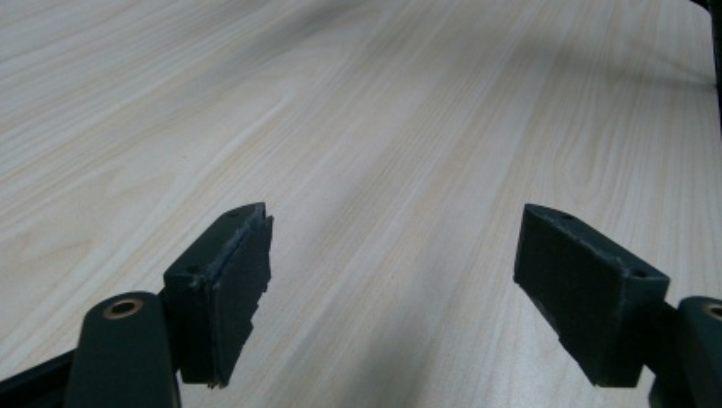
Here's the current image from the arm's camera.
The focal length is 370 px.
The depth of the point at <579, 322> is 75 mm.
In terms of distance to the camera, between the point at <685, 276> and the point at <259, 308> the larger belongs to the point at <685, 276>.
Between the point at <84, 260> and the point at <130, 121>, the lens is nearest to the point at <84, 260>.
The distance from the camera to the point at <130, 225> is 147 mm.
